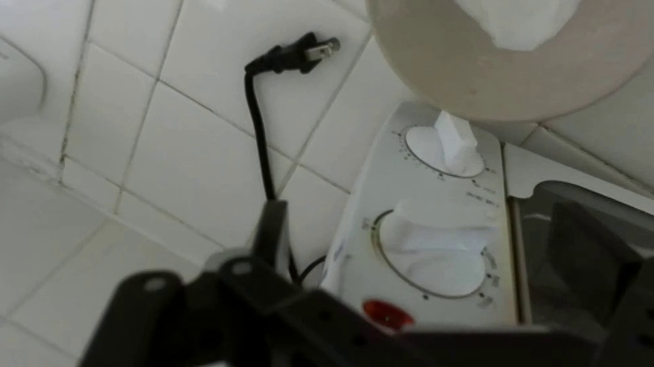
> Where along the depth axis is point (63, 251), counting from the camera? Answer in centimeters.
37.7 centimetres.
> What is the depth value of point (121, 137)? Answer in centimeters.
37.2 centimetres.
> Which is farther out, point (193, 362) or point (470, 271)?
Point (470, 271).
> Camera distance of point (651, 340)? Answer in centimeters.
8.6 centimetres.
> I'm wondering how far point (27, 330) is from point (121, 137). Answer in centimeters.
14.4 centimetres.
> What's the camera depth reading for point (393, 254)? Answer in centimeters.
16.6 centimetres.
> How far does point (27, 330) lie from the point of view of this shot? Answer in centimeters.
32.5 centimetres.
> what is distance between point (63, 251) and point (470, 271)
Answer in centimeters.
32.5 centimetres.
